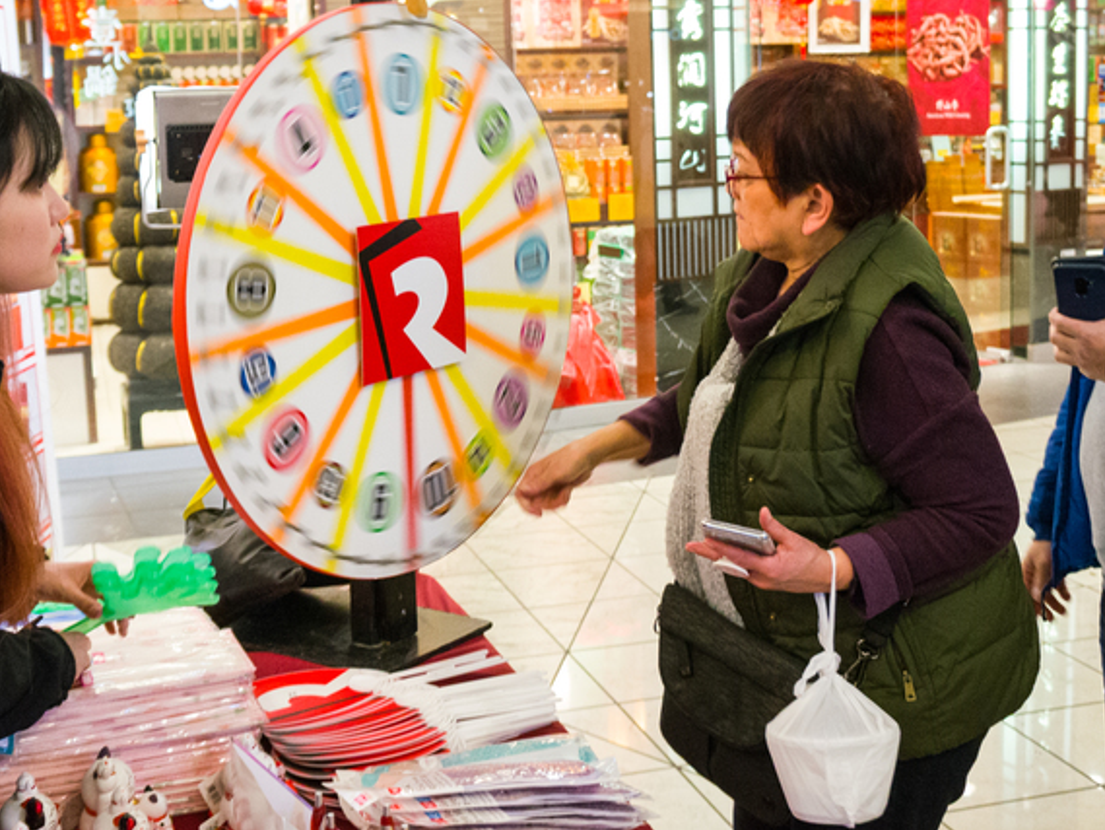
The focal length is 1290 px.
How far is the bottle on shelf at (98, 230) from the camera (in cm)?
657.0
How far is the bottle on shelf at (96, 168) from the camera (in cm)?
646.1
